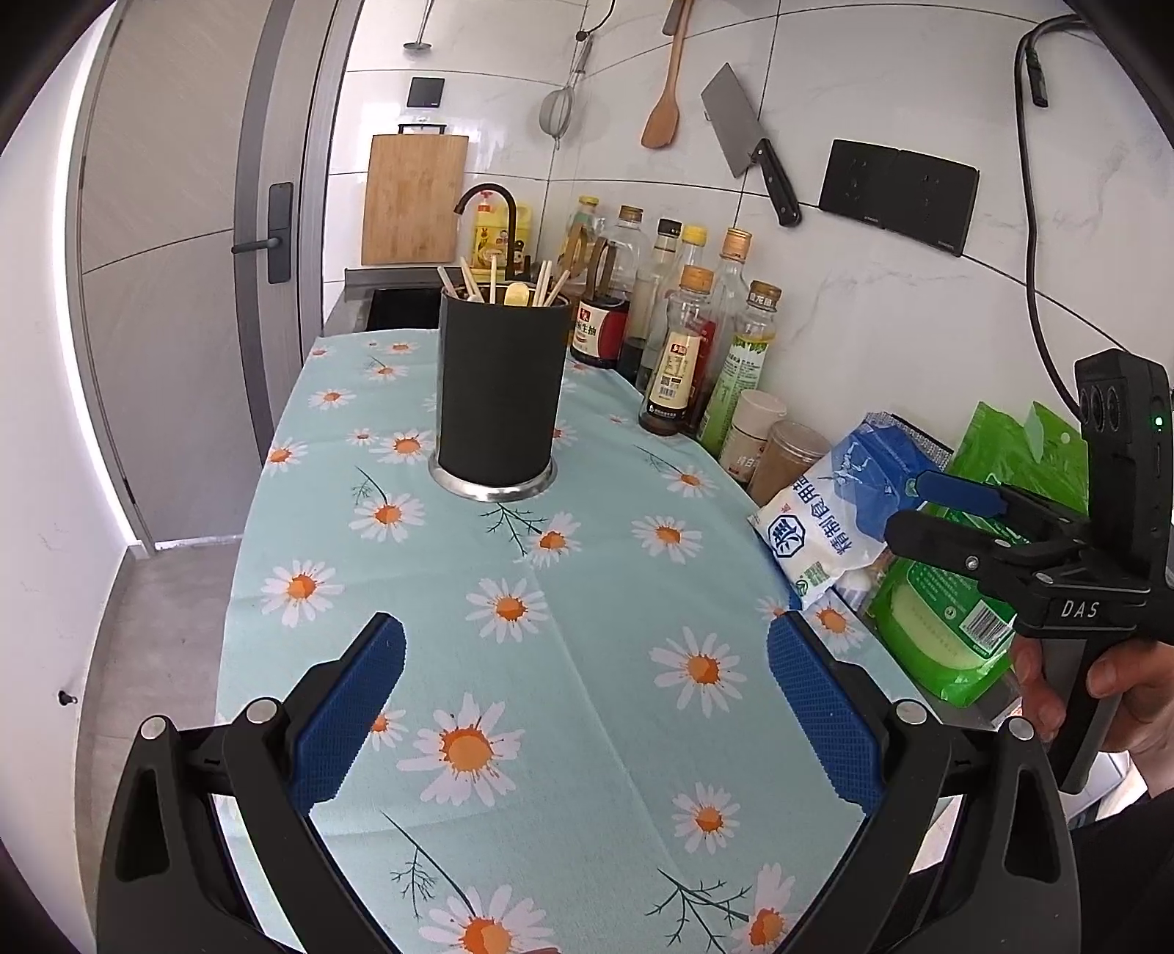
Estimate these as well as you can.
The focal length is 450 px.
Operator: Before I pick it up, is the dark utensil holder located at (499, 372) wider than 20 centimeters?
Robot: no
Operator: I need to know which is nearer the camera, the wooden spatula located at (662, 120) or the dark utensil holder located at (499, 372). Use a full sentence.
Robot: Between the wooden spatula located at (662, 120) and the dark utensil holder located at (499, 372), the one closer to the camera is the dark utensil holder.
